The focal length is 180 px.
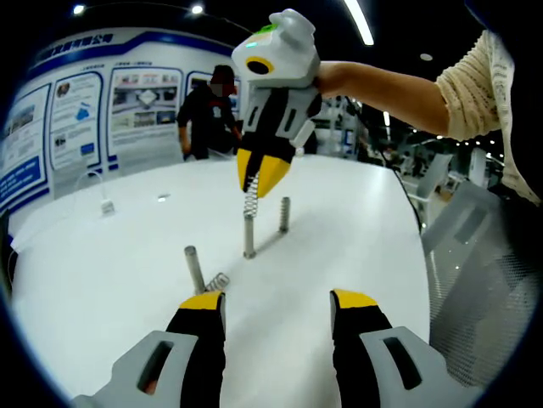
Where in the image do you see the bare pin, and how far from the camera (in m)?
[193,268], 0.147 m

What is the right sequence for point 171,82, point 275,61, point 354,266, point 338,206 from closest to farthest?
point 275,61, point 354,266, point 338,206, point 171,82

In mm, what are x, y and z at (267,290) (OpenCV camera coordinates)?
(-7, 87, 179)

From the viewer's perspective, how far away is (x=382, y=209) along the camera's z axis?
1.363ft

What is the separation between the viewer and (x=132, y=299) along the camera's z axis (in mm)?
132

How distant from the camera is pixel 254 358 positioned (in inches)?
4.12

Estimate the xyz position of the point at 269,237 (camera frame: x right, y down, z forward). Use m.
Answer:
(-0.007, 0.046, 0.278)

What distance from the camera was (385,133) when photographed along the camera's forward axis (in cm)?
412.5

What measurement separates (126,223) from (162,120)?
193.1 centimetres

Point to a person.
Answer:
[213,111]

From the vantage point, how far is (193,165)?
3.016 feet

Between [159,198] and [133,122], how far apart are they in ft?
5.692

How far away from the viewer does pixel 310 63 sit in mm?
129

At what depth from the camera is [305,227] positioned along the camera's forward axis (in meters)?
0.314

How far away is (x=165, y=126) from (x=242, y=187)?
2.113m

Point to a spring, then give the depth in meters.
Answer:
(252, 195), 0.197 meters

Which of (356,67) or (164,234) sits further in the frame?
(164,234)

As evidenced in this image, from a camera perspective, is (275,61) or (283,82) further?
(283,82)

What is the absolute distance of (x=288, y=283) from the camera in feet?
0.619

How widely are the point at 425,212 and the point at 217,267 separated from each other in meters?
1.198
